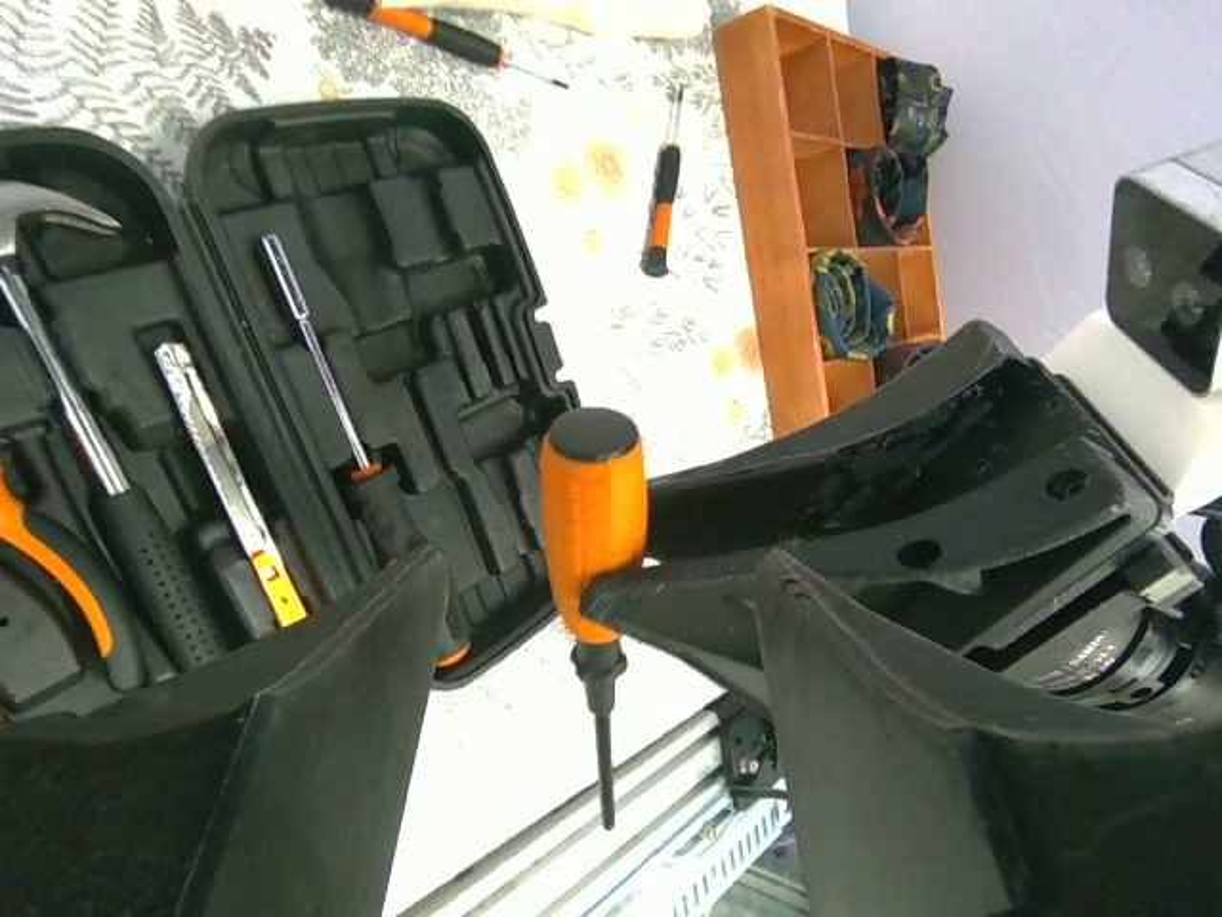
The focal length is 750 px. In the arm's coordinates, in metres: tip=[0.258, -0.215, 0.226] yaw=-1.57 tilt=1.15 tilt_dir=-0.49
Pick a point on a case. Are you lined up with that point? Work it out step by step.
Case: pixel (384, 199)
Going straight down, the gripper lands at: (241, 537)
Gap right in the picture ≈ 0.056 m
Gap up in the picture ≈ 0.147 m
Picture right, in the arm's axes = (cos(yaw), sin(yaw)) = (cos(-1.57), sin(-1.57)) = (0.001, -1.000)
Picture up, in the arm's axes = (-sin(yaw), cos(yaw)) = (1.000, 0.001)
Move = gap right × picture right + gap up × picture up = 0.056 × (0.001, -1.000) + 0.147 × (1.000, 0.001) = (0.147, -0.056) m
New position = tip + move = (0.258, -0.215) + (0.147, -0.056) = (0.405, -0.271) m
Distance to move = √(0.147² + (-0.056)²) = 0.157 m
Lined up (within 0.02 m)? 0.157 ≥ 0.02, so no
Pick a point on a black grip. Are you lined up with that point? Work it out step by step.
Black grip: pixel (149, 562)
Going straight down, the gripper lands at: (241, 537)
Gap right in the picture ≈ -0.029 m
Gap up in the picture ≈ -0.008 m
Picture right, in the arm's axes = (cos(yaw), sin(yaw)) = (cos(-1.57), sin(-1.57)) = (0.001, -1.000)
Picture up, in the arm's axes = (-sin(yaw), cos(yaw)) = (1.000, 0.001)
Move = gap right × picture right + gap up × picture up = -0.029 × (0.001, -1.000) + (-0.008) × (1.000, 0.001) = (-0.008, 0.029) m
New position = tip + move = (0.258, -0.215) + (-0.008, 0.029) = (0.250, -0.186) m
Distance to move = √((-0.008)² + 0.029²) = 0.030 m
Lined up (within 0.02 m)? 0.030 ≥ 0.02, so no
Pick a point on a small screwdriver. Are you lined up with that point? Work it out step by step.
Small screwdriver: pixel (447, 37)
Going straight down, the gripper lands at: (241, 537)
Gap right in the picture ≈ 0.096 m
Gap up in the picture ≈ 0.248 m
Picture right, in the arm's axes = (cos(yaw), sin(yaw)) = (cos(-1.57), sin(-1.57)) = (0.001, -1.000)
Picture up, in the arm's axes = (-sin(yaw), cos(yaw)) = (1.000, 0.001)
Move = gap right × picture right + gap up × picture up = 0.096 × (0.001, -1.000) + 0.248 × (1.000, 0.001) = (0.248, -0.096) m
New position = tip + move = (0.258, -0.215) + (0.248, -0.096) = (0.506, -0.311) m
Distance to move = √(0.248² + (-0.096)²) = 0.266 m
Lined up (within 0.02 m)? 0.266 ≥ 0.02, so no
